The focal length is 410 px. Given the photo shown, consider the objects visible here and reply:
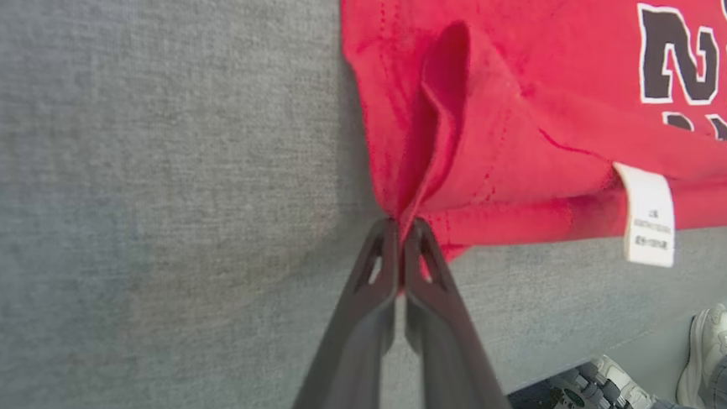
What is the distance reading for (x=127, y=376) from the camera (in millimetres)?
101

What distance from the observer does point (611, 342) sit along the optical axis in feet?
0.680

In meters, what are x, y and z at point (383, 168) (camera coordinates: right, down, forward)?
(0.006, -0.010, 0.115)

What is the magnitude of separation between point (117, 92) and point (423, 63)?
7.9 cm

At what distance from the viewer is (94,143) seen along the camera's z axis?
90 mm

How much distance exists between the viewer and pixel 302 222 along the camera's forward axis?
0.372 feet

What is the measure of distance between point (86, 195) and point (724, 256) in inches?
13.69

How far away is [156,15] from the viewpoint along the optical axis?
9.2 cm

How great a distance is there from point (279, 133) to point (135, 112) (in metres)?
0.032

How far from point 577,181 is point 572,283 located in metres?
0.068

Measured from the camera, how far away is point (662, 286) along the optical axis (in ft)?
0.718

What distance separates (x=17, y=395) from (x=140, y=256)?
0.040 meters

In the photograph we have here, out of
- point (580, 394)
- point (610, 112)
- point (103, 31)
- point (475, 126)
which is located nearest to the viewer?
point (103, 31)

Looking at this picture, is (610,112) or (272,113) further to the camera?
(610,112)

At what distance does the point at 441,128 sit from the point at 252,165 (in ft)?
0.163

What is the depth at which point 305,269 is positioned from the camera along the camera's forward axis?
11.6 cm

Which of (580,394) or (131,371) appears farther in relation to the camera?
(580,394)

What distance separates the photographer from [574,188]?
0.129 meters

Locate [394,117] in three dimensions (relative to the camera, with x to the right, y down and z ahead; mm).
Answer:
(9, -25, 115)

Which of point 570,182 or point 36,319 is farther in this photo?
point 570,182

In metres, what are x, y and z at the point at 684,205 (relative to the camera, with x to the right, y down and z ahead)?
(0.158, 0.000, 0.189)

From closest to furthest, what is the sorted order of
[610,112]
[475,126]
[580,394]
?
[475,126]
[610,112]
[580,394]

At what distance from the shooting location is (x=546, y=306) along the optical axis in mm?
170
